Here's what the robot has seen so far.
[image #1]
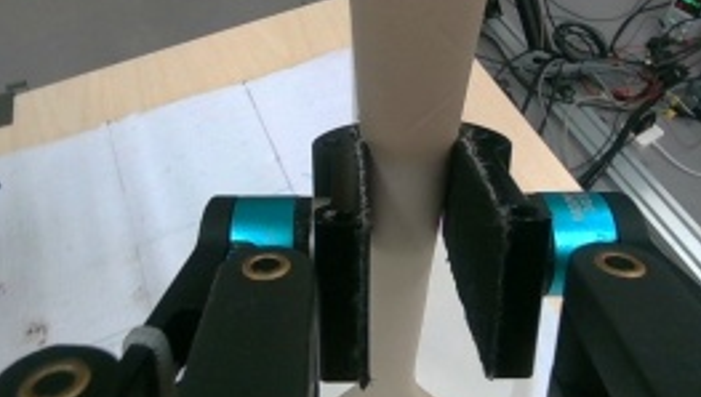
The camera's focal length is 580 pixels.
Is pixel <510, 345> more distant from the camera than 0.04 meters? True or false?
True
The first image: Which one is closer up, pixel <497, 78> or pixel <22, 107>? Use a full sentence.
Between pixel <497, 78> and pixel <22, 107>, the lens is nearest to pixel <22, 107>.
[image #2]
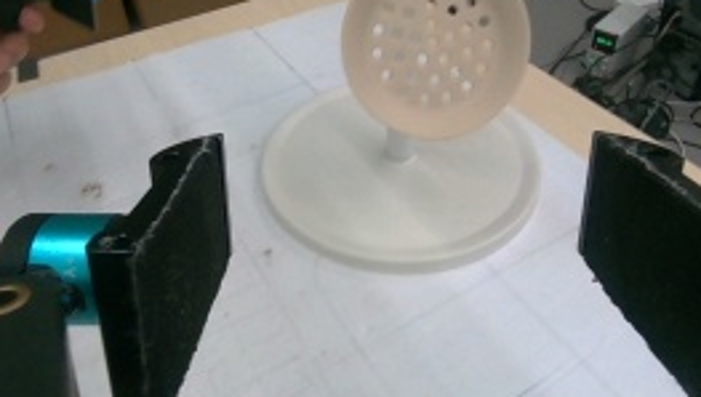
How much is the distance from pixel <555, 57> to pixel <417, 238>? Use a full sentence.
Taking depth into account, pixel <555, 57> and pixel <417, 238> are 1.56 meters apart.
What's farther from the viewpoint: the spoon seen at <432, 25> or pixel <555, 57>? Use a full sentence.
Out of the spoon seen at <432, 25> and pixel <555, 57>, the one further from the camera is pixel <555, 57>.
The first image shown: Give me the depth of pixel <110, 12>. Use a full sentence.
Pixel <110, 12> sits 1.63 meters from the camera.
